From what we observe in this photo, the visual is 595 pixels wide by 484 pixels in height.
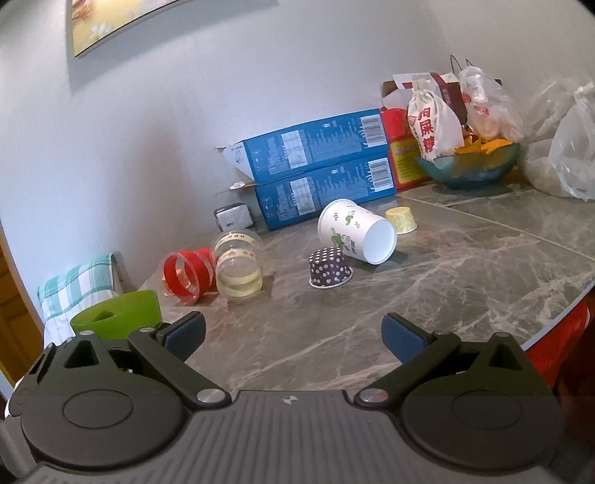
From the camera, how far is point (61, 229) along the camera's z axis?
0.76 m

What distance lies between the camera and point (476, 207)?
35.8cm

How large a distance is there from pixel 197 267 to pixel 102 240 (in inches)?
28.13

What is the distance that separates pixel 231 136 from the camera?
76.5 centimetres

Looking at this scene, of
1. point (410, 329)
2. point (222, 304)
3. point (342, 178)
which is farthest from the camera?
point (342, 178)

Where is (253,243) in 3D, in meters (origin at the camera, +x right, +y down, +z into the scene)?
(-0.049, -0.005, 0.335)

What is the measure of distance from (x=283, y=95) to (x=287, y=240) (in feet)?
1.69

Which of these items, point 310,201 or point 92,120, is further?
point 92,120

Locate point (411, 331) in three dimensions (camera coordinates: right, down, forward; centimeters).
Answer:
(4.6, 3.3, 9.8)

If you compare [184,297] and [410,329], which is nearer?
[410,329]

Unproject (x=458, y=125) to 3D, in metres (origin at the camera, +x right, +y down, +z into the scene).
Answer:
(0.330, -0.244, 0.445)

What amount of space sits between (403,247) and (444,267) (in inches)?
3.07

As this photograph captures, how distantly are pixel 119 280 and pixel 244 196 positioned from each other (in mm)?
521

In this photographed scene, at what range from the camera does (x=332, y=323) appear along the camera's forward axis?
0.731ft

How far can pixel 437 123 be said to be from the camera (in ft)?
1.41

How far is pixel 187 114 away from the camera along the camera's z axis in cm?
72.8

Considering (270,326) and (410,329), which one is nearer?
(410,329)

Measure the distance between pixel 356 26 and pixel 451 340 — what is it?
0.99 metres

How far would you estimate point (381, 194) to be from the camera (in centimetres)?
58.9

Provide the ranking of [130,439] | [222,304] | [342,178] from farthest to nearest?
[342,178]
[222,304]
[130,439]

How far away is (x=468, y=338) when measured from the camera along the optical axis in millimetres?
151

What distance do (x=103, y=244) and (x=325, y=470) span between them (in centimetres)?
101.7

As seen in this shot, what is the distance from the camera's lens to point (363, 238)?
0.28m
